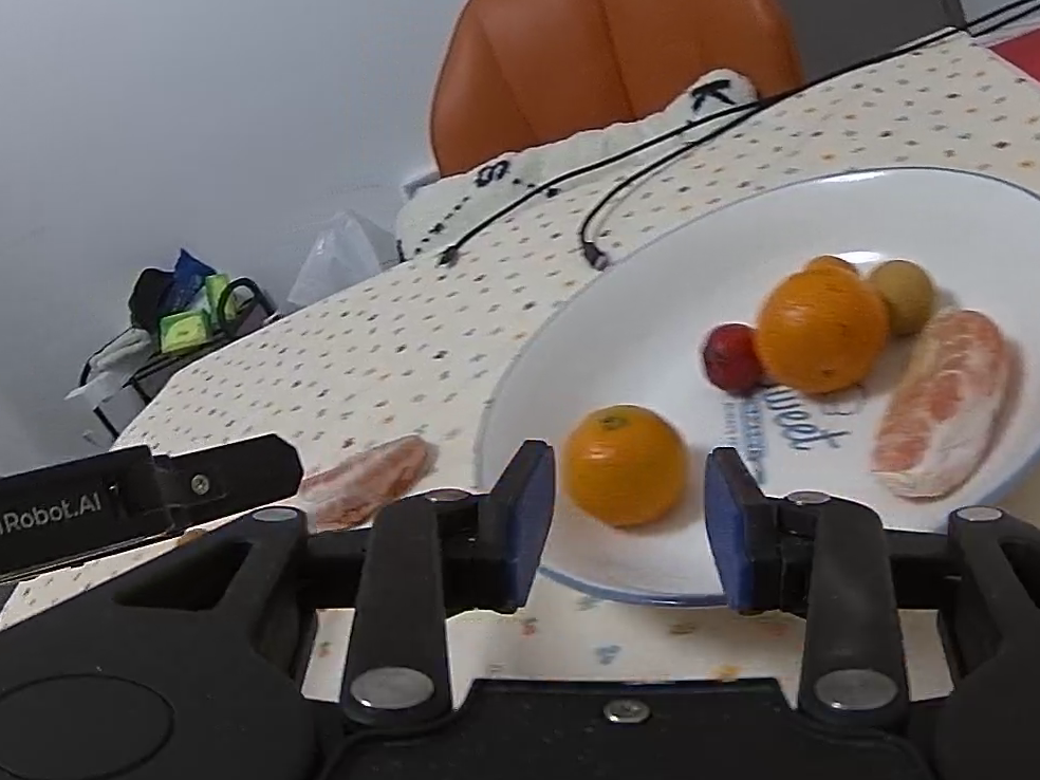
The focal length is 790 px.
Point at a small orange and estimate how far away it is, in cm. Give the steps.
Position in the image: (624, 455)
Edge pixels: (624, 405), (624, 526)
Size in pixels = 526 - 405 = 121 px
True size: about 3.7 cm
Depth = focal length * true size / size in pixels = 790 * 3.7 / 121 = 24.2 cm
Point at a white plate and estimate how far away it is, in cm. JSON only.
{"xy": [1000, 249], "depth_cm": 24.5}
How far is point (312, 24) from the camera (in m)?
1.65
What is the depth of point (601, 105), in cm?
93.9
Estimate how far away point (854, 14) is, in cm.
165.9
